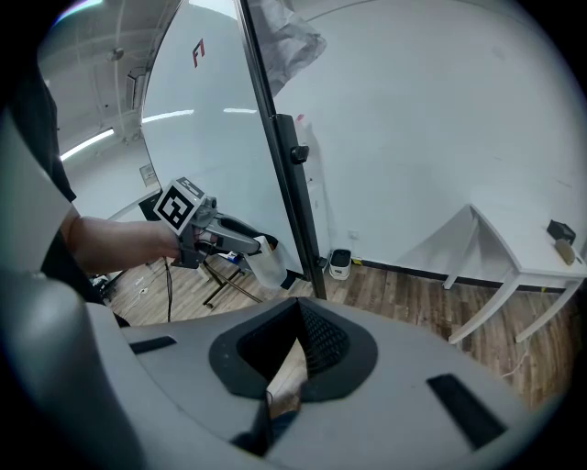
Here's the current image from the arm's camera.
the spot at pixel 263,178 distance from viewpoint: 23.3 centimeters.
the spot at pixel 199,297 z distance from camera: 140.6 centimeters.
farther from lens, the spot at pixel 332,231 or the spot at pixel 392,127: The spot at pixel 332,231.
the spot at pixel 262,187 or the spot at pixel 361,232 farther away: The spot at pixel 361,232.
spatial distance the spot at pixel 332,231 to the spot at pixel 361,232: 27.2 centimeters.
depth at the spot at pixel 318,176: 107.0 centimeters.
